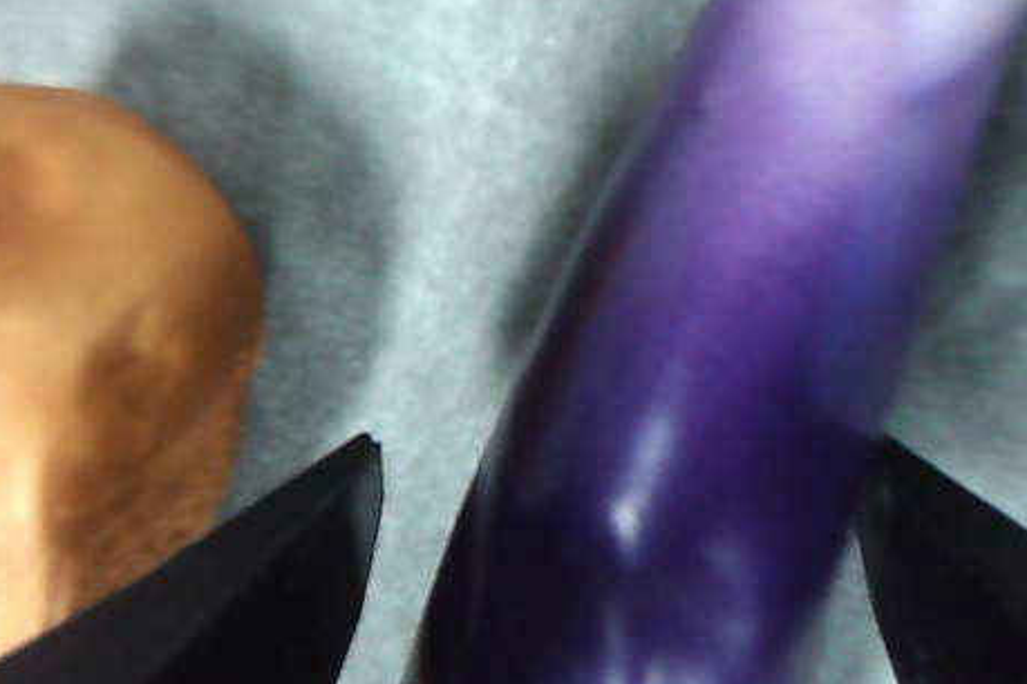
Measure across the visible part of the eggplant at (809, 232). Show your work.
Actual size ≈ 3.1 cm
Edges: (629, 165), (927, 276)
Size in pixels = √((927 - 629)² + (276 - 165)²) = 318 px
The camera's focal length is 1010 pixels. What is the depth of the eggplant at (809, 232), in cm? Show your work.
Distance from the camera = focal length × actual size / size in pixels = 1010 × 3.1 / 318 = 9.8 cm
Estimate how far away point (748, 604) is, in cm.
9.1
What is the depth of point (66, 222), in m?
0.112
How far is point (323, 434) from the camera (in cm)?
14.9
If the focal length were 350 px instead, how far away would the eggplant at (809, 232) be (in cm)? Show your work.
Distance from the camera = focal length × actual size / size in pixels = 350 × 3.1 / 318 = 3.4 cm
